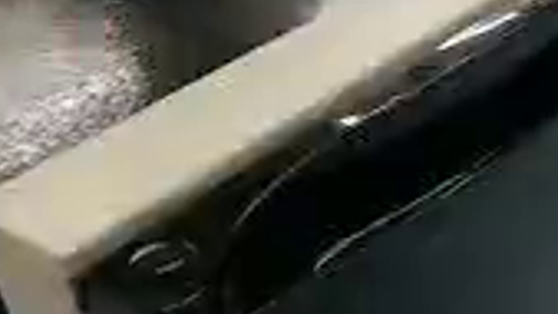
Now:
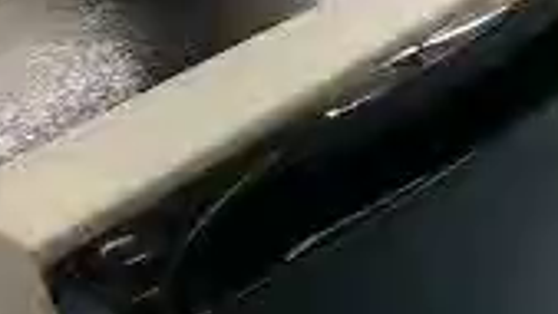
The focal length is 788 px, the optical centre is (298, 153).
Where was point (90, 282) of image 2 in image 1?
[119, 290]
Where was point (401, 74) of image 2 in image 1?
[426, 76]
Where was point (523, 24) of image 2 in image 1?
[545, 25]
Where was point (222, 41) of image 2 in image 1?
[242, 44]
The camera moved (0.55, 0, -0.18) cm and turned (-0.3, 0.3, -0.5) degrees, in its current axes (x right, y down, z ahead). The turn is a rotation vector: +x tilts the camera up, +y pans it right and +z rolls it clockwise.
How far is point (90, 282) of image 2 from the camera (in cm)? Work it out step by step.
Same point in image 1: (119, 290)
Lens distortion: small
With the camera's turn undone = (119, 290) rotated by (0.3, -0.3, 0.5) degrees = (114, 284)
Parallax in x = 114 - 90 = 24 px
Pixels from centre = 114 - 298 = -184 px
Depth = (focal length · move right - pixels from centre · move ahead) / parallax = (788 · 0.55 - (-184) · (-0.18)) / 24 = (433.4 - 33.12) / 24 = 400.28 / 24 = 16.7 cm
